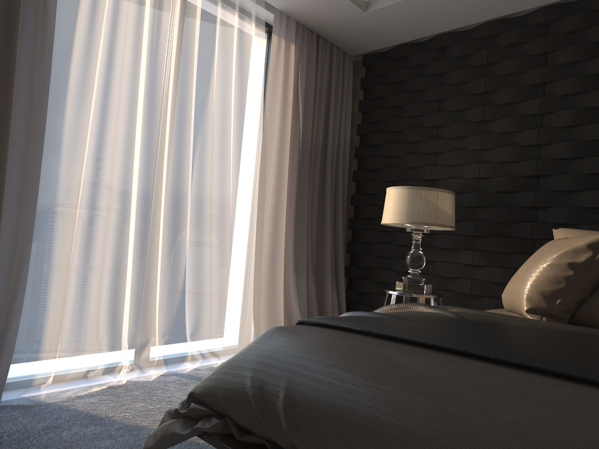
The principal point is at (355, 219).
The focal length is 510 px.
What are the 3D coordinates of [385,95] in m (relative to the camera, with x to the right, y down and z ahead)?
(0.24, -1.01, 4.18)

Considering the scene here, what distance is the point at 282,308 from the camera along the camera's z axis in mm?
3696

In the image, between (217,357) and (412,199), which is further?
(217,357)

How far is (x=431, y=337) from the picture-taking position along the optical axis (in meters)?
1.43

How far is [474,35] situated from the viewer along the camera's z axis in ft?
12.0

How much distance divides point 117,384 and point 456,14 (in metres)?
3.12

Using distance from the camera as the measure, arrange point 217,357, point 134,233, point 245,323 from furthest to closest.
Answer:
point 245,323, point 217,357, point 134,233

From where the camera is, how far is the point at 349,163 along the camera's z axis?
4.49m

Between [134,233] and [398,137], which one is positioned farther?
[398,137]

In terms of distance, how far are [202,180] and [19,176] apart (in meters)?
1.09

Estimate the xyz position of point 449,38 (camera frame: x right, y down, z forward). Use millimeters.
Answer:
(691, -1332, 3796)

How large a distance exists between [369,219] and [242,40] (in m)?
1.66

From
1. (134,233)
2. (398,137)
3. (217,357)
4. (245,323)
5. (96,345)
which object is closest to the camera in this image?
(96,345)

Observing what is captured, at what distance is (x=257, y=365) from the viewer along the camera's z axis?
1.52 m

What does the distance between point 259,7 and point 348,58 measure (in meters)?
1.02

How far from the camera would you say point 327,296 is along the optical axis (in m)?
4.00

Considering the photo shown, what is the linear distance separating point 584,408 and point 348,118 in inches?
145

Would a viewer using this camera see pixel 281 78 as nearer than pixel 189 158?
No

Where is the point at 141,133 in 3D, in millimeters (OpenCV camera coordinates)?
(-1220, -488, 2923)

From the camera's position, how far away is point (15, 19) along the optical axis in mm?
2228

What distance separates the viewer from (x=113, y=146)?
8.90ft

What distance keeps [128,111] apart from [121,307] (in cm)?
105

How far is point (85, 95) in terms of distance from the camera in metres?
2.57
